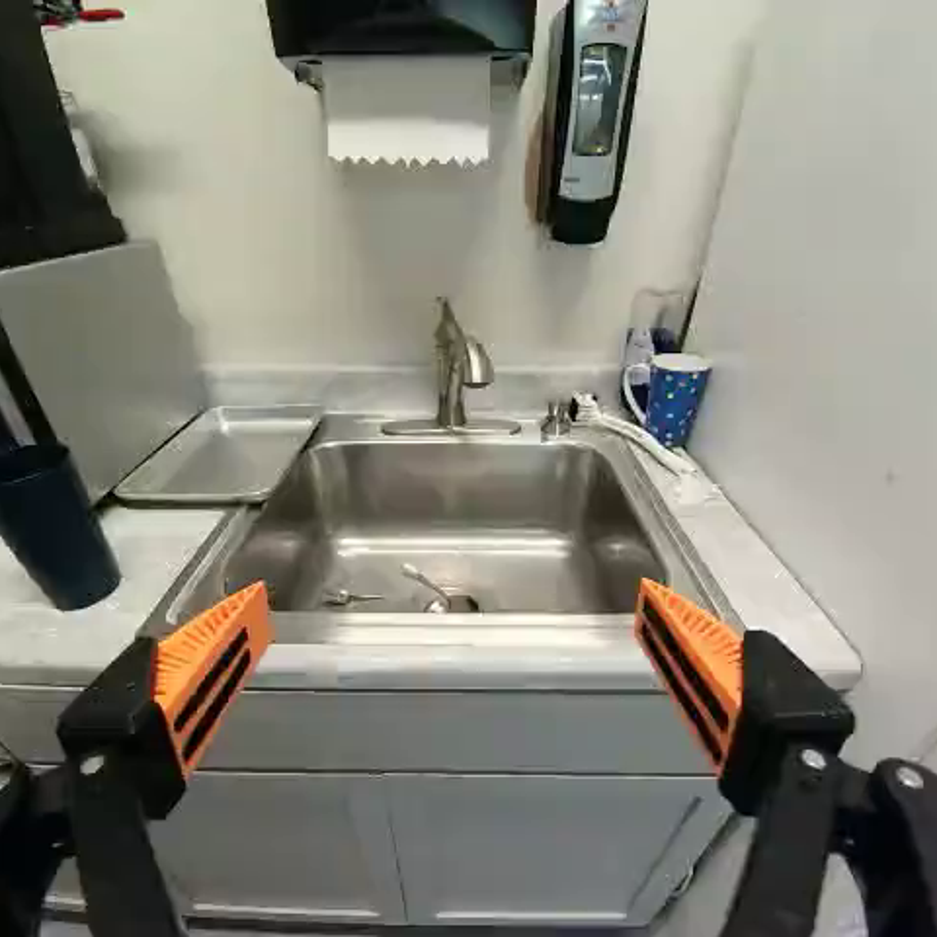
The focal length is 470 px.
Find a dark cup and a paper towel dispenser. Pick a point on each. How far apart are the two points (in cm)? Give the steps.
Dark cup: at (30, 492), depth ≈ 42.9 cm
Paper towel dispenser: at (311, 30), depth ≈ 50.0 cm
Difference across the image ≈ 56.2 cm
Depth difference = 50.0 - 42.9 = 7.1 cm
Total distance = sqrt(difference across the image^2 + depth difference^2) = sqrt(56.2^2 + 7.1^2) = 56.6 cm
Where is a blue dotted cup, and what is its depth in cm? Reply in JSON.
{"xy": [680, 375], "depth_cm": 72.2}
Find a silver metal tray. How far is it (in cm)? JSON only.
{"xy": [233, 453], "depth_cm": 80.2}
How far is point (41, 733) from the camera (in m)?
0.518
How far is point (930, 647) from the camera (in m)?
0.368
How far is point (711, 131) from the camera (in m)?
0.692
